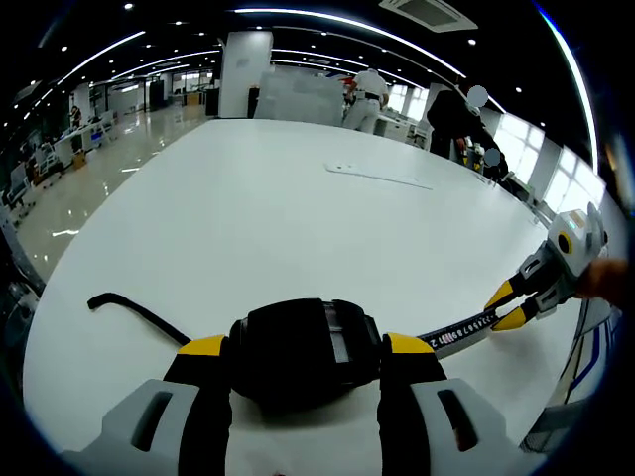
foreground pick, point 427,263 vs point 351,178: point 427,263
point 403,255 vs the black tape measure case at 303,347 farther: point 403,255
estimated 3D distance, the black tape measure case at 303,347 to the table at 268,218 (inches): 8.8
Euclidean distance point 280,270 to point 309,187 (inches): 7.7
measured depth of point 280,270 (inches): 8.5
